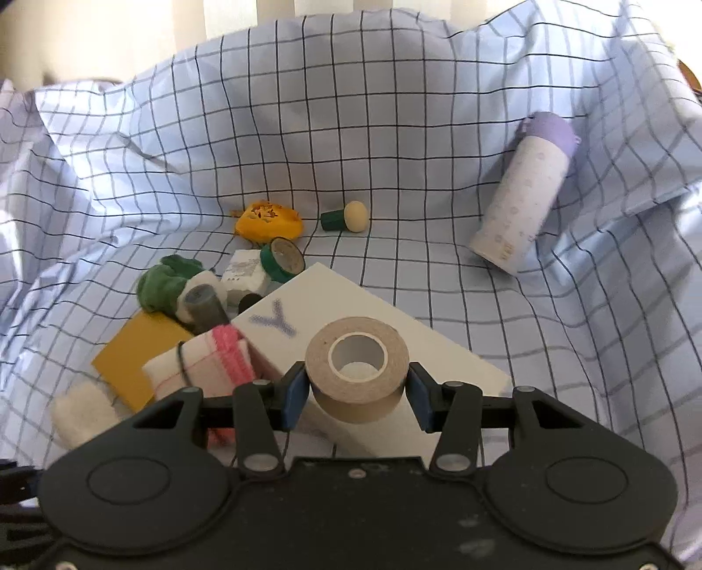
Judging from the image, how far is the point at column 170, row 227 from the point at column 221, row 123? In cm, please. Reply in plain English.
Straight-line distance, the point at column 170, row 227 to the point at column 221, row 123: 17.1 centimetres.
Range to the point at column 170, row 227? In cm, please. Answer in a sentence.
From the viewpoint of this photo, the point at column 170, row 227 is 41.4 centimetres away.
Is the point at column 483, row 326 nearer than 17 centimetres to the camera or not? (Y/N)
N.
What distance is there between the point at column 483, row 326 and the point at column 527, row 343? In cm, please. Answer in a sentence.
The straight-line distance between the point at column 483, row 326 and the point at column 527, row 343 is 4.5 centimetres.
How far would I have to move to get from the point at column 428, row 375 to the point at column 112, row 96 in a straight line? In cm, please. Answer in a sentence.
In the real scene, the point at column 428, row 375 and the point at column 112, row 96 are separated by 53.9 centimetres, point to point.
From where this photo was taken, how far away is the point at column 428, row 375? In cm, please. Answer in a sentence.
In this image, the depth of the point at column 428, row 375 is roughly 11.0 centimetres.
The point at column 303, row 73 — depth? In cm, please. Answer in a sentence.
The depth of the point at column 303, row 73 is 31.3 centimetres.
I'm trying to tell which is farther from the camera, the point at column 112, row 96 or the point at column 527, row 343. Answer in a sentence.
Checking the point at column 112, row 96 against the point at column 527, row 343, the farther from the camera turns out to be the point at column 112, row 96.
